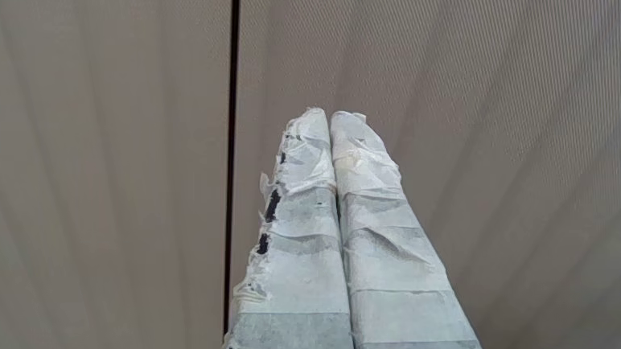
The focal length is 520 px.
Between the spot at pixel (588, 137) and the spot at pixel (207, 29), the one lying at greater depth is the spot at pixel (588, 137).
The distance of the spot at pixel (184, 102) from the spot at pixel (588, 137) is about 38cm.
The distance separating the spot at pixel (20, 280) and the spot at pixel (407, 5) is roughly 53cm.
